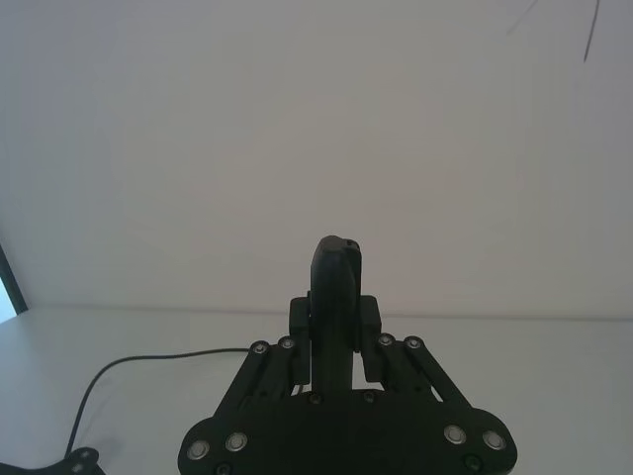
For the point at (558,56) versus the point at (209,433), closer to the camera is the point at (209,433).
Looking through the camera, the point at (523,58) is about 42.6 cm away.
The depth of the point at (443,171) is 47.9 cm.
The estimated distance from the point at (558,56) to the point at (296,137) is 30.9 cm.
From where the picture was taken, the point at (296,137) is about 50.0 cm away.
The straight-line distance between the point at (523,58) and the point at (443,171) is 14.7 cm.
